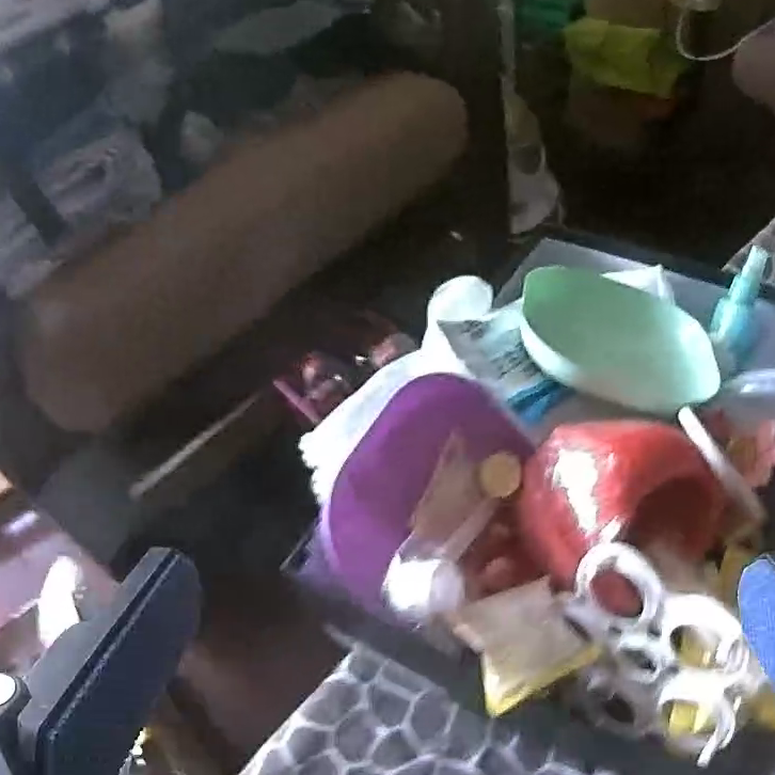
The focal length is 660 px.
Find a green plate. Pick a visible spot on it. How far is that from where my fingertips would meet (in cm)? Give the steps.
Where the fingertips would meet: pixel (469, 530), depth ≈ 13.1 cm
Green plate: pixel (600, 337), depth ≈ 40.4 cm
Ahead = object depth - fingertip depth = 40.4 - 13.1 = 27.3 cm
Right of the fingertips ≈ 8.1 cm
Down from the fingertips ≈ -4.8 cm
Distance = √(ahead² + right² + down²) = √(27.3² + 8.1² + (-4.8)²) = 28.9 cm
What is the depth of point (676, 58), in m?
1.277
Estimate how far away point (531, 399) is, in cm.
36.2
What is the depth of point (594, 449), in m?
0.311
